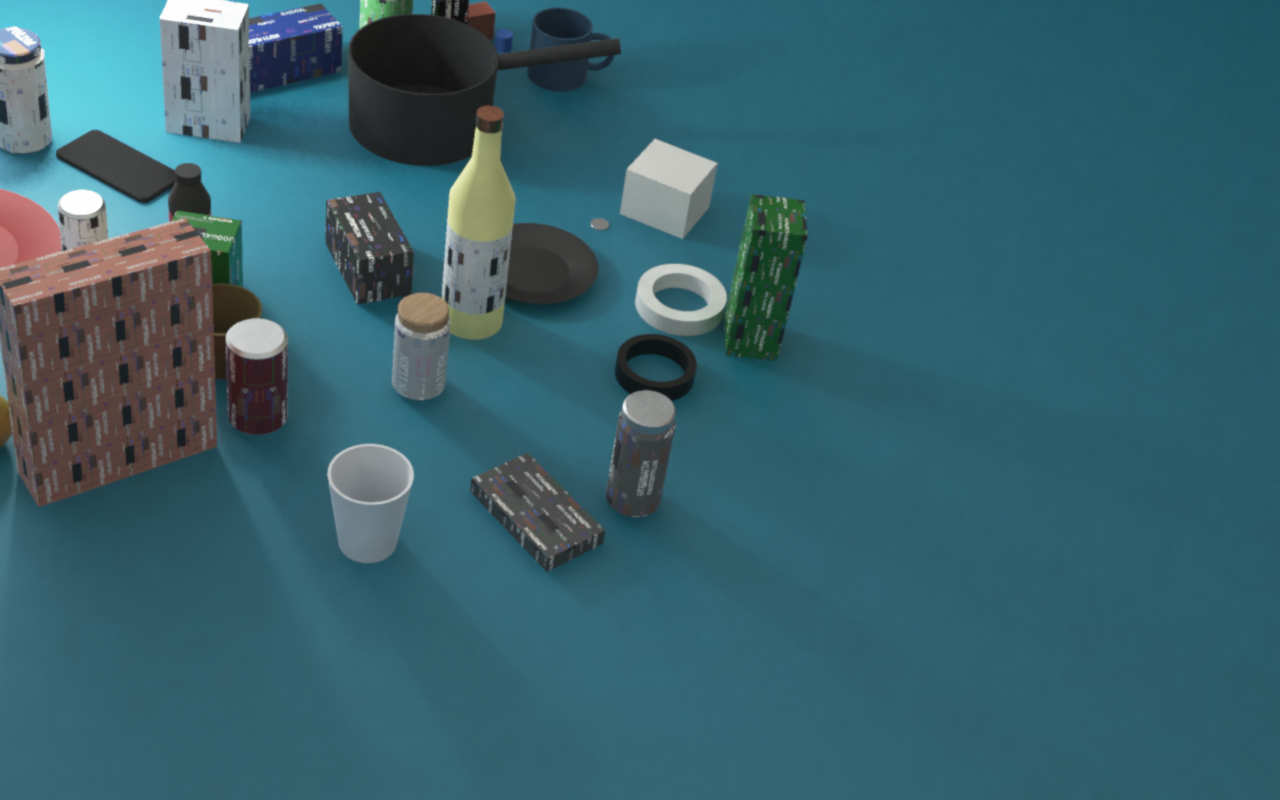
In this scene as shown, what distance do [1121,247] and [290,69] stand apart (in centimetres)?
118.0

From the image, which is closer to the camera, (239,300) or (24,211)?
(239,300)

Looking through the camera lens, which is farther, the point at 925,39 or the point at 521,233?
the point at 925,39

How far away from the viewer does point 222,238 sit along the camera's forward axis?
6.895 feet

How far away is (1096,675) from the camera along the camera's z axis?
1.947 meters

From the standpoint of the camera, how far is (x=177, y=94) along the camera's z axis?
2.397 meters

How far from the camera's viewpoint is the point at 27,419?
1.839 meters

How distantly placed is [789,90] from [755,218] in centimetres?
63.9

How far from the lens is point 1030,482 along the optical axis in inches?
84.90

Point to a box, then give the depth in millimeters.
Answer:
(369, 247), 2207 millimeters

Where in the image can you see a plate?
(548, 264)

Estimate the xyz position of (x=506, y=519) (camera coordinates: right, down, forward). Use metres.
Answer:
(-0.144, 0.129, 1.979)

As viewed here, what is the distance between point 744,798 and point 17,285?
0.858m

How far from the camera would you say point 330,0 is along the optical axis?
8.975 feet

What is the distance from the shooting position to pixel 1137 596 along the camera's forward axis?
2.041 m

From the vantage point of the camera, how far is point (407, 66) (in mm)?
2571

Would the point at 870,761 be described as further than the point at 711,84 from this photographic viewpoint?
No

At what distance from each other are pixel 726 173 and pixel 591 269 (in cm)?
32.2

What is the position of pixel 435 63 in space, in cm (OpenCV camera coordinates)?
(-28.7, -47.3, 257.2)
